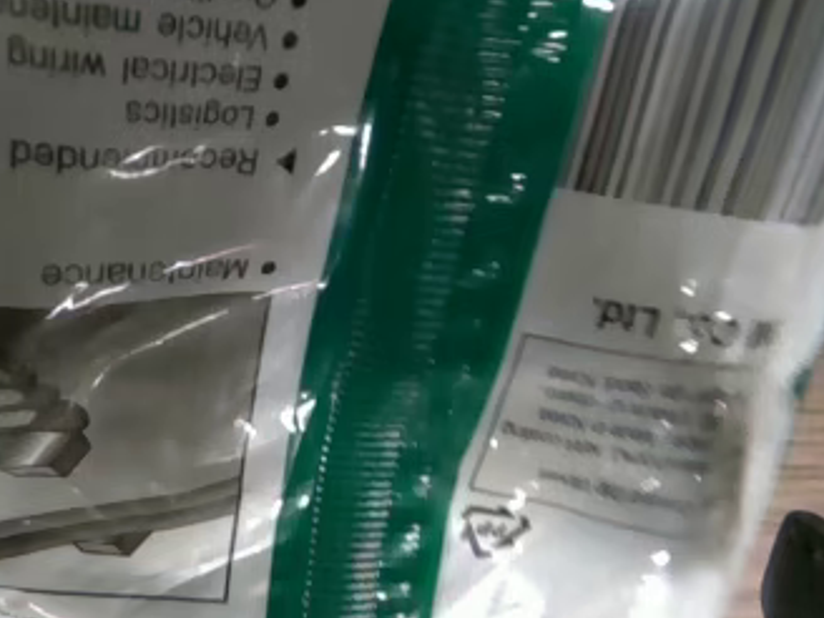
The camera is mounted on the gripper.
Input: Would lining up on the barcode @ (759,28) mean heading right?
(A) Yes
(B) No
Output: (A) Yes
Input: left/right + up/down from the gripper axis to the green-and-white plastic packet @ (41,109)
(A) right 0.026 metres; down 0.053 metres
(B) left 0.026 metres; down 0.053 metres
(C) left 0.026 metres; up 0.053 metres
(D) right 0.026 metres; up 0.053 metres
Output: (C) left 0.026 metres; up 0.053 metres
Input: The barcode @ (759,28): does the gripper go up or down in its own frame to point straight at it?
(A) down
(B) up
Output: (B) up
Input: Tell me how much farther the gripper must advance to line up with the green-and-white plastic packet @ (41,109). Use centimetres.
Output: 0.9 centimetres
